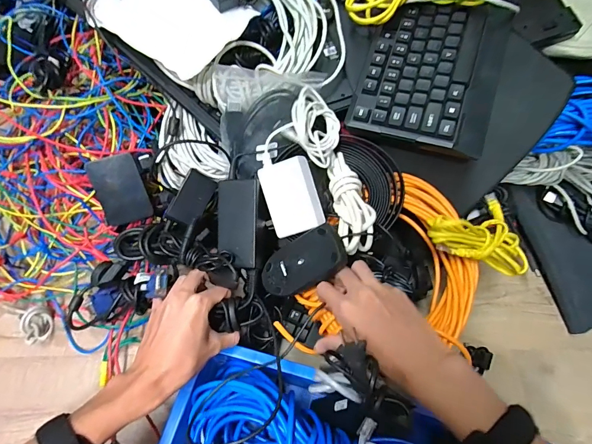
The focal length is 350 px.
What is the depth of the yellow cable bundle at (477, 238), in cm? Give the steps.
Edges: (488, 194), (520, 275)
Actual size ~ 10.8 cm
Apparent size = sqrt((520 - 488)**2 + (275 - 194)**2) = 87 px
Distance from the camera = focal length * actual size / apparent size = 350 * 10.8 / 87 = 43.4 cm
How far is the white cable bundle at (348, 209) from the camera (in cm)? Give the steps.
Edges: (341, 152), (362, 251)
Actual size ~ 12.2 cm
Apparent size = sqrt((362 - 341)**2 + (251 - 152)**2) = 101 px
Distance from the camera = focal length * actual size / apparent size = 350 * 12.2 / 101 = 42.3 cm
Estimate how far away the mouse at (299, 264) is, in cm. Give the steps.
Edges: (261, 281), (343, 243)
Actual size ~ 10.6 cm
Apparent size = sqrt((343 - 261)**2 + (281 - 243)**2) = 90 px
Distance from the camera = focal length * actual size / apparent size = 350 * 10.6 / 90 = 41.2 cm
